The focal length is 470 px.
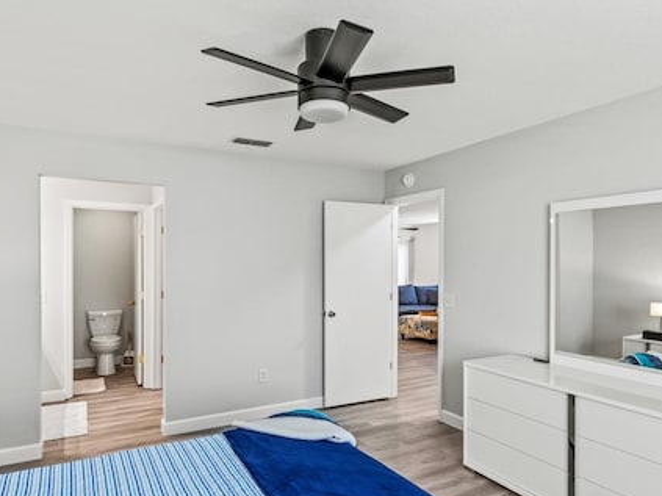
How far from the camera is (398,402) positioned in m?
4.93

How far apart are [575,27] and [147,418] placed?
4461 millimetres

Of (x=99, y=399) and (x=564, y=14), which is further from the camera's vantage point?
(x=99, y=399)

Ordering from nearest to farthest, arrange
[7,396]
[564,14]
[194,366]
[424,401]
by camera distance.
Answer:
[564,14] → [7,396] → [194,366] → [424,401]

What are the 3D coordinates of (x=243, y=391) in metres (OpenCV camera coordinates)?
(-0.81, 1.34, 4.35)

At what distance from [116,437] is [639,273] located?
4.07 metres

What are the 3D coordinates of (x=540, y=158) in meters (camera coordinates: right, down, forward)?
(1.54, -0.65, 3.47)

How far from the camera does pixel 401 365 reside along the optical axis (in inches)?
266

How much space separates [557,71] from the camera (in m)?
2.54

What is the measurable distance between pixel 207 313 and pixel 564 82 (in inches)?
128

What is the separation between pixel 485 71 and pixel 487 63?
0.10 metres

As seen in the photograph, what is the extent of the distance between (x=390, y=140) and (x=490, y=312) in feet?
5.37

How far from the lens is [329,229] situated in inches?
187

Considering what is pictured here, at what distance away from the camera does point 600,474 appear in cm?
248

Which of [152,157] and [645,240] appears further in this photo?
[152,157]

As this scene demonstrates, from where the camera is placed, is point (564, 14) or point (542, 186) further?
point (542, 186)

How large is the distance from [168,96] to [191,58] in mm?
594

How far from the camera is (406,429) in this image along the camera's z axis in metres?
4.14

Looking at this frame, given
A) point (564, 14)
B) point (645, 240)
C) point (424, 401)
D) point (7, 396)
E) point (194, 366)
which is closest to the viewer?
point (564, 14)

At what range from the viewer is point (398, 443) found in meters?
3.82

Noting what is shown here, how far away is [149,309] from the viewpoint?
18.1ft

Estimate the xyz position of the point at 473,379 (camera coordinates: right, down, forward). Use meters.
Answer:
(1.02, 0.94, 3.34)

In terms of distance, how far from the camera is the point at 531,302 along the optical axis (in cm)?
352
